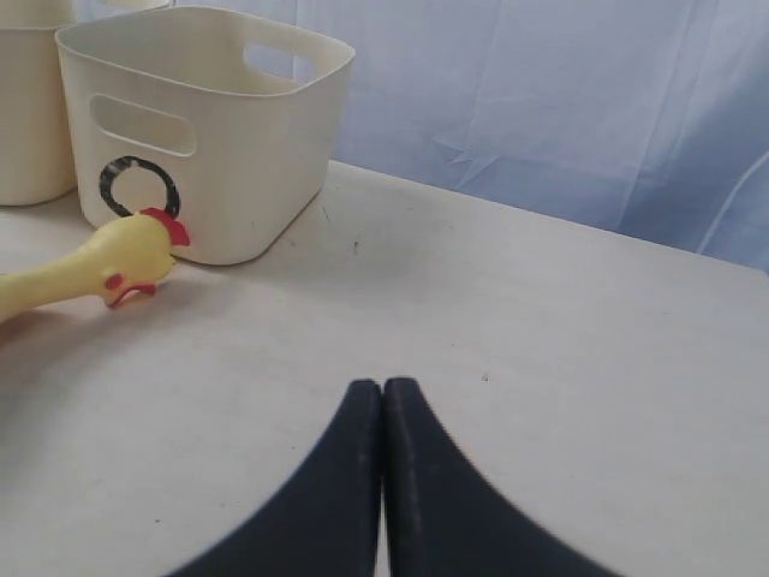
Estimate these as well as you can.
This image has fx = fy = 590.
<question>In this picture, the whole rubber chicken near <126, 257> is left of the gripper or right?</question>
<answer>left</answer>
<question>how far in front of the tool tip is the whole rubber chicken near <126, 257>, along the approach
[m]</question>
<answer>0.259</answer>
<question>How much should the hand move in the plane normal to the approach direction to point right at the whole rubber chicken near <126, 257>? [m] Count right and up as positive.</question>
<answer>(-0.161, -0.058)</answer>
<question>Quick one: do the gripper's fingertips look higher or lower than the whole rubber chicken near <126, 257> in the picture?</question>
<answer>lower</answer>
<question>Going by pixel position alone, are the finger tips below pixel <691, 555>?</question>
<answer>no</answer>
